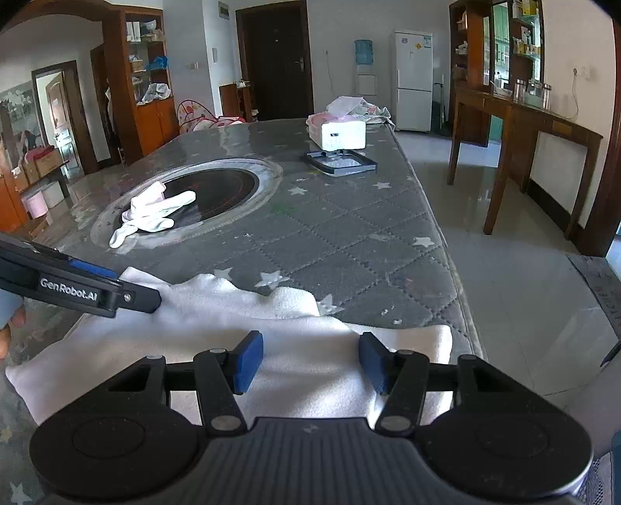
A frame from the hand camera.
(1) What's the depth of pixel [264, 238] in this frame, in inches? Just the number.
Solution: 11.1
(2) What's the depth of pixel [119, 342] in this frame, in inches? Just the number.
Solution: 6.1
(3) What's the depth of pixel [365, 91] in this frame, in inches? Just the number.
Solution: 129.0
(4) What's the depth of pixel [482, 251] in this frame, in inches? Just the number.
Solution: 51.4
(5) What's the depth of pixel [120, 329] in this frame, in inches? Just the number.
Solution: 6.4
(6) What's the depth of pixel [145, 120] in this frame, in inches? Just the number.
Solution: 100.5
